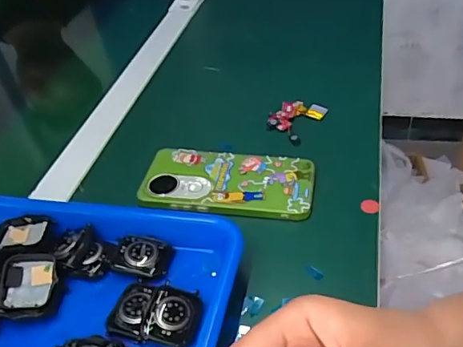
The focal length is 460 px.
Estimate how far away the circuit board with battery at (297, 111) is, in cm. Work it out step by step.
Edge pixels: (290, 142), (326, 107)
Physical span ≈ 5.4 cm
Apparent span = sqrt((326 - 290)^2 + (142 - 107)^2) = 50 px
Distance from the camera = focal length * physical span / apparent span = 460 * 5.4 / 50 = 49.7 cm
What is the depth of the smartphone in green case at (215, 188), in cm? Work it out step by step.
Edge pixels: (145, 175), (313, 191)
Physical span ≈ 15.8 cm
Apparent span = sqrt((313 - 145)^2 + (191 - 175)^2) = 169 px
Distance from the camera = focal length * physical span / apparent span = 460 * 15.8 / 169 = 43.0 cm
